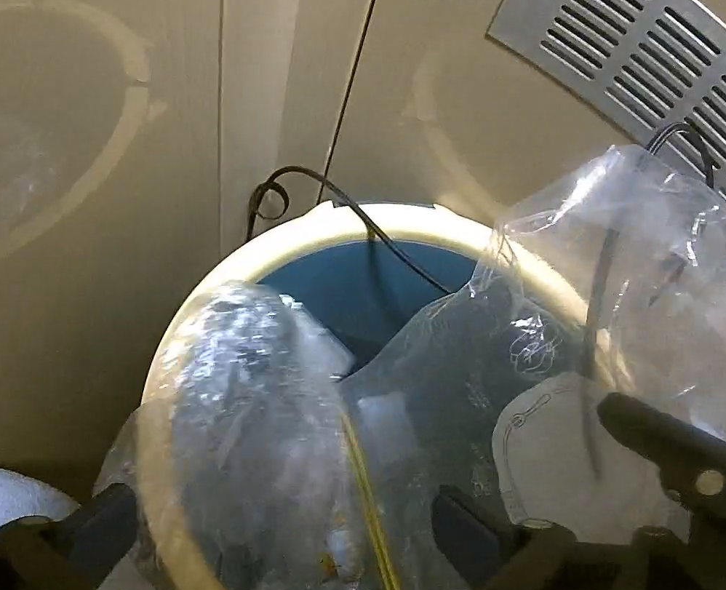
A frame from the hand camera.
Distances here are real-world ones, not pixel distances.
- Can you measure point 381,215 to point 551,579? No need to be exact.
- Roughly 28 cm
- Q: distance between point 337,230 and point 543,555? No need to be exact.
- Roughly 26 cm
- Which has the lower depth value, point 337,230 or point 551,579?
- Point 551,579
